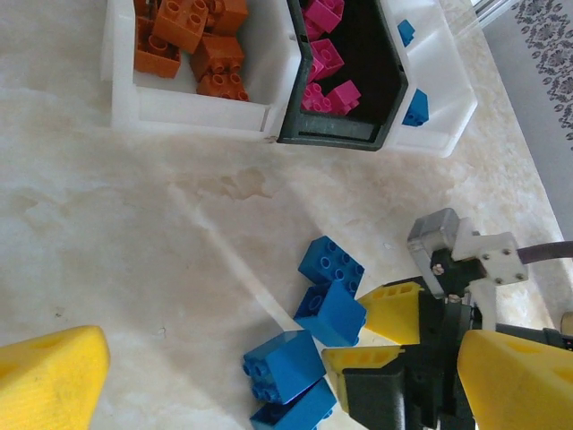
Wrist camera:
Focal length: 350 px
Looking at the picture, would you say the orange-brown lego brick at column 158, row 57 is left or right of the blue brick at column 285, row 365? left
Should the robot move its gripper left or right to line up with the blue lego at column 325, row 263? right
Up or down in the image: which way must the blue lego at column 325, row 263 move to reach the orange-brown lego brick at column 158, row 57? up
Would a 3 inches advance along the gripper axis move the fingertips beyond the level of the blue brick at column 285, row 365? No
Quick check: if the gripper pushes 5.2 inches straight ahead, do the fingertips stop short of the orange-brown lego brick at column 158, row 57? Yes
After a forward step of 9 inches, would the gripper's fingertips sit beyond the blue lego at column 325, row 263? Yes
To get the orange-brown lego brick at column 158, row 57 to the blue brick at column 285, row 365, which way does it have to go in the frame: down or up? down
